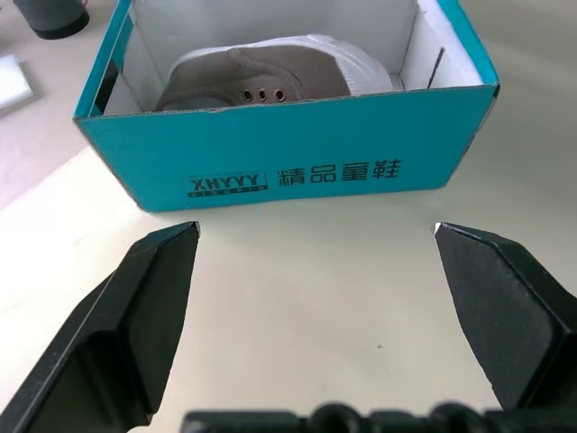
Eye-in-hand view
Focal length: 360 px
point (155, 391) depth value: 7.0 centimetres.
point (446, 53) camera distance: 21.3 centimetres.
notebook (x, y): No notebook visible.
shoe (x, y): (270, 71)
